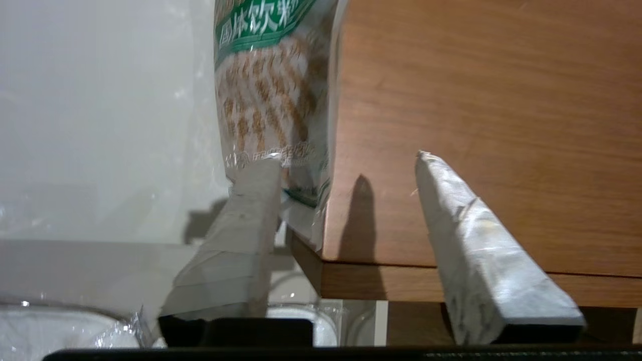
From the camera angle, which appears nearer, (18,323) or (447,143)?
(447,143)

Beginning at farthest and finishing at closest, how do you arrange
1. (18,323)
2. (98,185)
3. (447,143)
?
(18,323), (98,185), (447,143)

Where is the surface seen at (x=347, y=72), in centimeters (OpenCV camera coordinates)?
(1.4, -6.2, 18.4)

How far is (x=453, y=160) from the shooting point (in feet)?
0.623

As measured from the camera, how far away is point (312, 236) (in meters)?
0.179

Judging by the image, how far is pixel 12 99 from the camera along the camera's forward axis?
0.282m

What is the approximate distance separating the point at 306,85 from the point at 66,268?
480 millimetres

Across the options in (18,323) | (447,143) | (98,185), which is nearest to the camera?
(447,143)

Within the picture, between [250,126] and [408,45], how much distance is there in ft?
0.411

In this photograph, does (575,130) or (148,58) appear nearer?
(575,130)

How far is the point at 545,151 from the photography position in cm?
20.2

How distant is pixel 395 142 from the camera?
0.185m

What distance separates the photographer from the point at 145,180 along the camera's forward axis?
299mm

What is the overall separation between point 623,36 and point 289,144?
246mm

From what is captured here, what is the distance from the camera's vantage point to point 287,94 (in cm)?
21.7

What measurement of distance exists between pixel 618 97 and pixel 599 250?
106 mm

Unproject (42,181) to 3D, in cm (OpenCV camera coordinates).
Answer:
(-25.0, 0.1, 28.1)

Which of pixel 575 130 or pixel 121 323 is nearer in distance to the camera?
pixel 575 130

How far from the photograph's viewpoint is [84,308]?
1.478 ft

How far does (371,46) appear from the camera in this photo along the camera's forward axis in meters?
0.187

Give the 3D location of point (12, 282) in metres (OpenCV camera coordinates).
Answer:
(-0.436, 0.143, 0.444)

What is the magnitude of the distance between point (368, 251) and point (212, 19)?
11.27 inches

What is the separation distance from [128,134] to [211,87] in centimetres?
9.0
